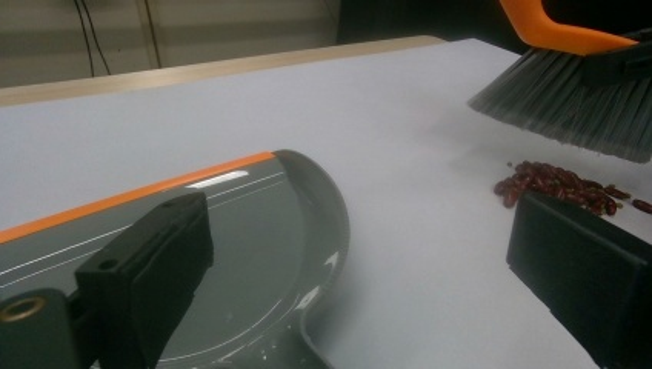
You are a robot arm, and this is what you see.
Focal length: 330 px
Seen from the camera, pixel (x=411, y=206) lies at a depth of 240 mm.
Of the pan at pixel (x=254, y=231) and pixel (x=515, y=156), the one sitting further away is pixel (x=515, y=156).
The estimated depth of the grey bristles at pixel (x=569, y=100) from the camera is 246 mm.
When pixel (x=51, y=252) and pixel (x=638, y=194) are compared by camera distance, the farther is pixel (x=638, y=194).
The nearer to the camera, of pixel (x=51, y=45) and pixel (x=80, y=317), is pixel (x=80, y=317).
